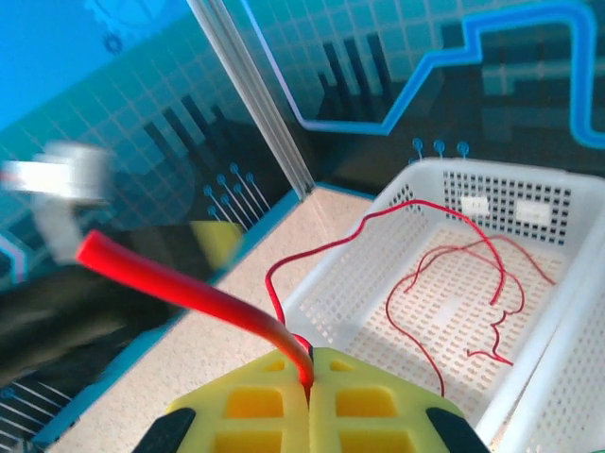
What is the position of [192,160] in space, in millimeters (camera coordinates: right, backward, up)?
(-216, -715, 134)

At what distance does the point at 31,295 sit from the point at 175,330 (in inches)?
19.24

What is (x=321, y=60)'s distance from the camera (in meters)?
0.579

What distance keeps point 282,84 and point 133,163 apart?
0.306 metres

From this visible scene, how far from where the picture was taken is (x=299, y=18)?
1.804 ft

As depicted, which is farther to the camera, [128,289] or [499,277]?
[499,277]

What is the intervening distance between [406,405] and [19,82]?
67.6 centimetres

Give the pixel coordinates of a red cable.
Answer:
(189, 291)

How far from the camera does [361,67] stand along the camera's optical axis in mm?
534

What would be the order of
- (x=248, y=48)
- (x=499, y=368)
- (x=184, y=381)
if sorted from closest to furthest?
(x=499, y=368)
(x=184, y=381)
(x=248, y=48)

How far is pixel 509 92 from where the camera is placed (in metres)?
0.410

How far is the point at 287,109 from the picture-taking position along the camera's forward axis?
738 millimetres

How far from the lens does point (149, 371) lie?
0.632m

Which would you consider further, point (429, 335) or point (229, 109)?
point (229, 109)

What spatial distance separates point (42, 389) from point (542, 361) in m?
0.757

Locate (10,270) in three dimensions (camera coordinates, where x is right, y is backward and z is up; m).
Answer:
(-0.460, -0.575, -0.063)

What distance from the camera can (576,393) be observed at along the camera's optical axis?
12.29 inches

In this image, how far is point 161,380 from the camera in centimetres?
60.5
